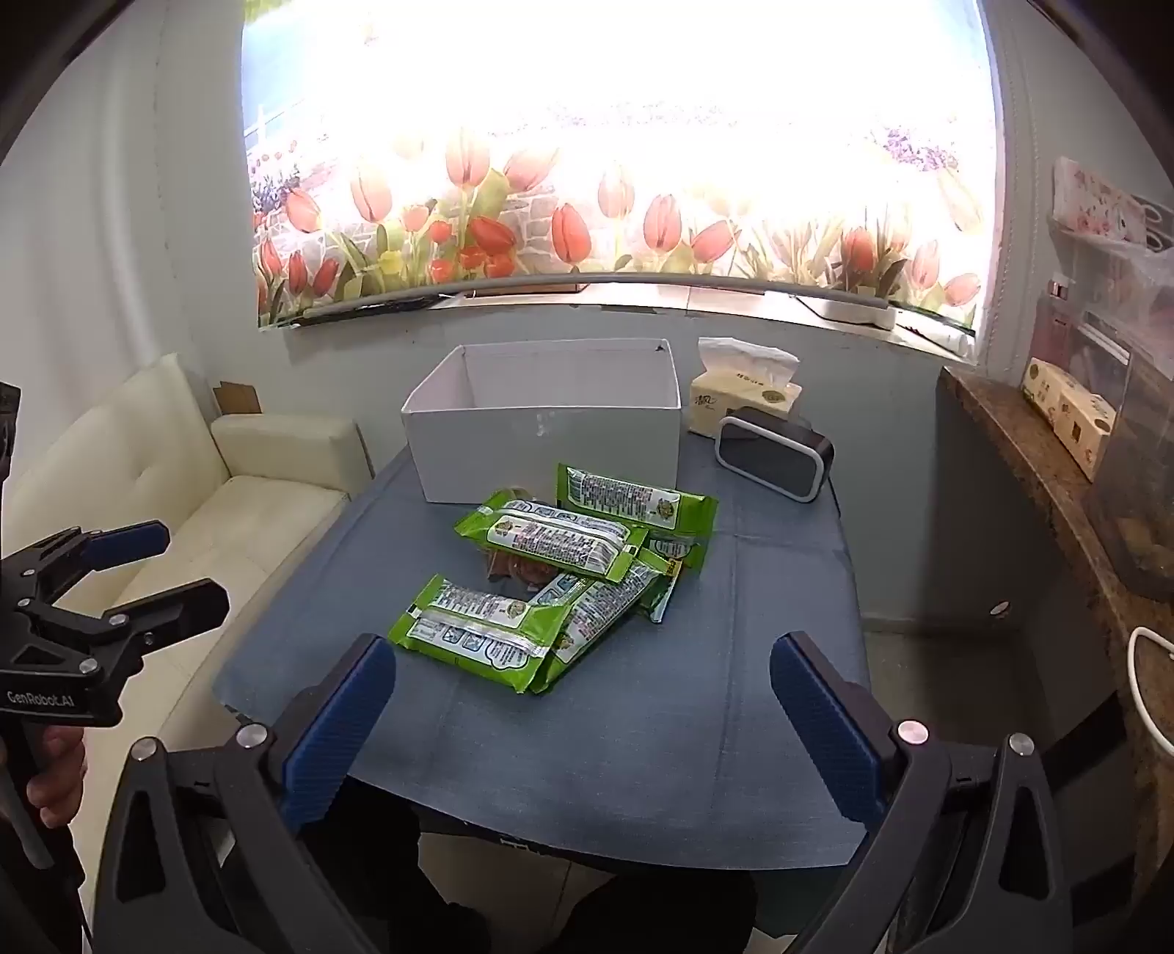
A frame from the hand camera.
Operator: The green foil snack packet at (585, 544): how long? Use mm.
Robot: 152 mm.
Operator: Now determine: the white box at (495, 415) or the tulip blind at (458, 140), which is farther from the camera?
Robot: The tulip blind.
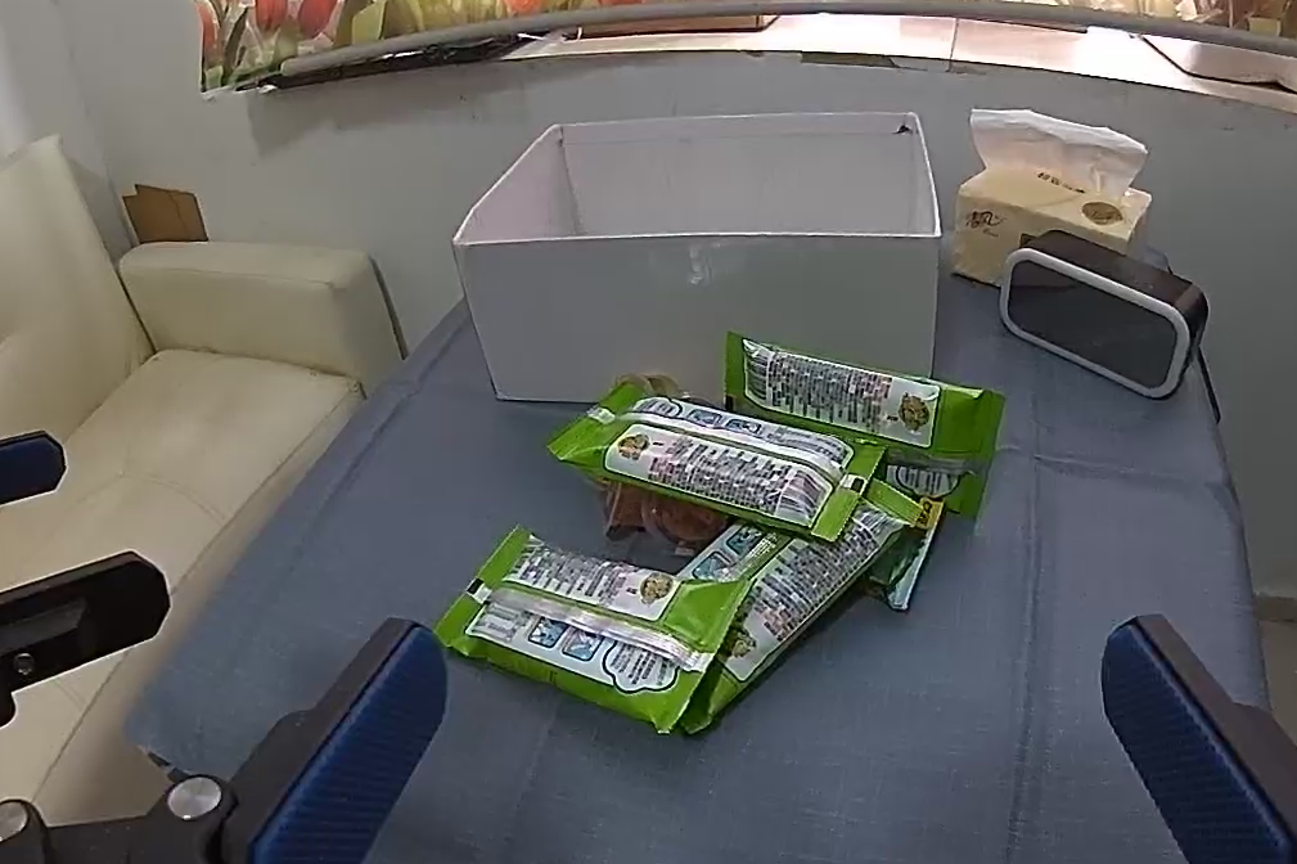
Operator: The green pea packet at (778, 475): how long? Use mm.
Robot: 154 mm.
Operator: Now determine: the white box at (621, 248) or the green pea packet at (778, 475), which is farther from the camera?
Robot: The white box.
